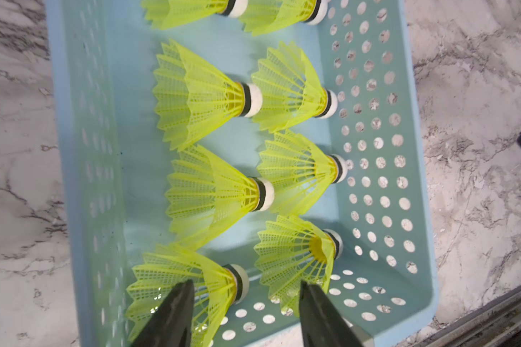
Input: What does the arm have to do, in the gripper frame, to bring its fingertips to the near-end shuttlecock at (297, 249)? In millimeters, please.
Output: You'd move 43mm right, 66mm down and 82mm forward.
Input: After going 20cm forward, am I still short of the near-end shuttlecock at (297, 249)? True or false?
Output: false
